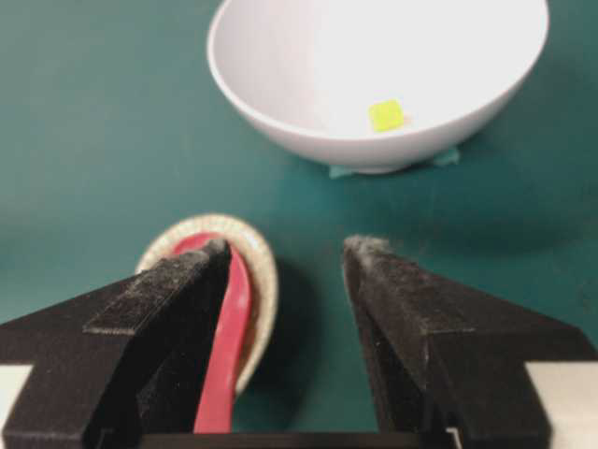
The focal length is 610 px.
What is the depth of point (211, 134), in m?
0.351
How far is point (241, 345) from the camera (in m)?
0.241
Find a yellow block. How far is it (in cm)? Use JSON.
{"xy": [387, 117], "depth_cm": 30.3}
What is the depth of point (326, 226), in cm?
29.7
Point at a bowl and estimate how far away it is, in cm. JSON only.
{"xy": [304, 67], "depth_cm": 33.7}
